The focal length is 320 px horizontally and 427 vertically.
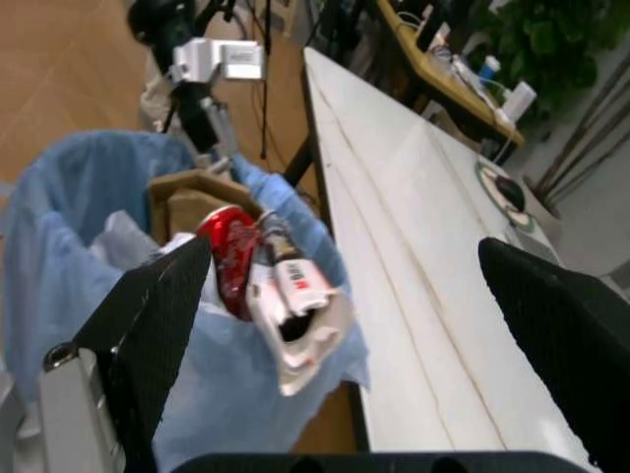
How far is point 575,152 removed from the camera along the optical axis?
232.6cm

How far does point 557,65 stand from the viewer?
2327 millimetres

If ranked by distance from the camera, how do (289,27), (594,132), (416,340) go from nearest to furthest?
(416,340) < (594,132) < (289,27)

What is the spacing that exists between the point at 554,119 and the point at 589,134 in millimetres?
438

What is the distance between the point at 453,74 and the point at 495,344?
56.86 inches

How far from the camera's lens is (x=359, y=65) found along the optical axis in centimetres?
230.3

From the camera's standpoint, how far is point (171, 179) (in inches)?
11.31

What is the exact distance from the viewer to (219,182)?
0.977 ft

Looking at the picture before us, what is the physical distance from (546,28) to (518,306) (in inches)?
113.24

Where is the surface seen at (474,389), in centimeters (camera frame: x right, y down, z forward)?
(23.0, 16.0, 44.9)

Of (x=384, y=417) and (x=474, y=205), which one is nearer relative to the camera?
(x=384, y=417)

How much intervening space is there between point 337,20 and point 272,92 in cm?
64.3

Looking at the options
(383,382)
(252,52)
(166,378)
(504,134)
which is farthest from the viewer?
(504,134)

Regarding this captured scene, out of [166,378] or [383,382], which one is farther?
[383,382]

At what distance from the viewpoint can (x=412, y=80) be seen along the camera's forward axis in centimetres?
145.1

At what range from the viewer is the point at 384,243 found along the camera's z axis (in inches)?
20.69

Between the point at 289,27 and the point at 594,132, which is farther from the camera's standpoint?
the point at 289,27

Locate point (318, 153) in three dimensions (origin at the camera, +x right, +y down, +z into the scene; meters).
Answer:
(0.011, -0.120, 0.596)

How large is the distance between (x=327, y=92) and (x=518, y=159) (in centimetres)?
290.4

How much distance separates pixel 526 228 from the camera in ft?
2.983

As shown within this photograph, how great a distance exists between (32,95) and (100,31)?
570mm

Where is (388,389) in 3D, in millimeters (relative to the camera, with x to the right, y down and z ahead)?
(90, 133, 375)

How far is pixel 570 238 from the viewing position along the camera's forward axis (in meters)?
2.433
